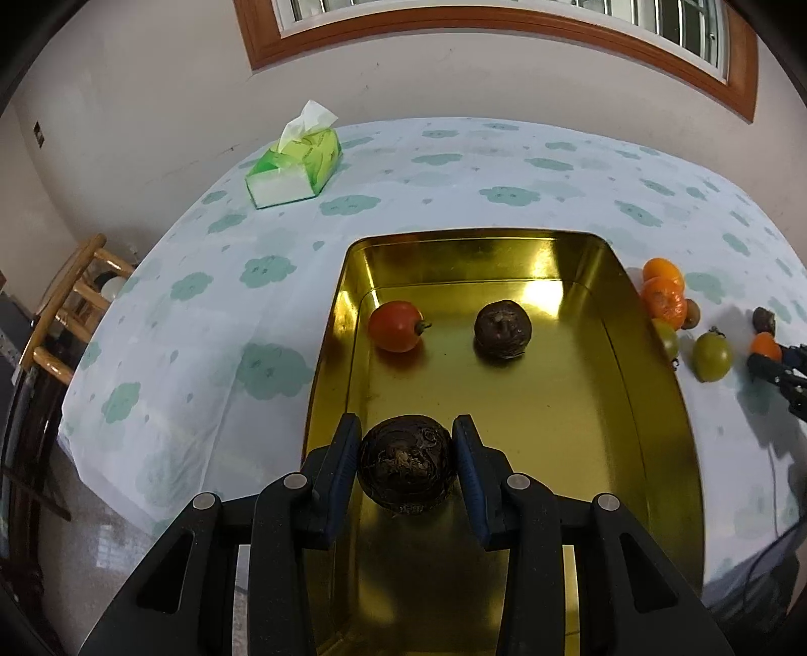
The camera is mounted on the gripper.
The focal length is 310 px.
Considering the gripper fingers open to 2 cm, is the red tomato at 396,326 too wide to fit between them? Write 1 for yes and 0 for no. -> 1
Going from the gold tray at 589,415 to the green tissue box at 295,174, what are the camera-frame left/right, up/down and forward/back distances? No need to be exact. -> 24 cm left; 24 cm up; 16 cm forward
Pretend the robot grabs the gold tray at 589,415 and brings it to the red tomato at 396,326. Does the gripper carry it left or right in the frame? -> left
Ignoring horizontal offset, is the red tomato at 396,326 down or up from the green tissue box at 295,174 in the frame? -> down
